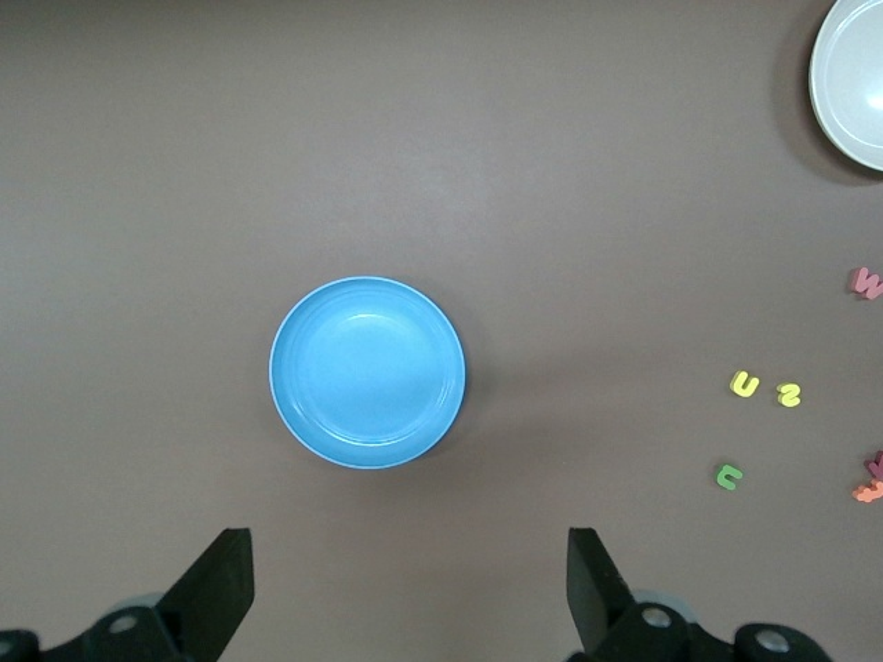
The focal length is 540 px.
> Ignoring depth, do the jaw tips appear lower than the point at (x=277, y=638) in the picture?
no
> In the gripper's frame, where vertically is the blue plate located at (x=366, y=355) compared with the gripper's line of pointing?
up: 0.009 meters
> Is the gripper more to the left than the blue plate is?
no
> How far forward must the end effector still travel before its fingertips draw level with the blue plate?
roughly 0.393 meters
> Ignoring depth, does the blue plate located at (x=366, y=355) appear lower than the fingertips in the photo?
no
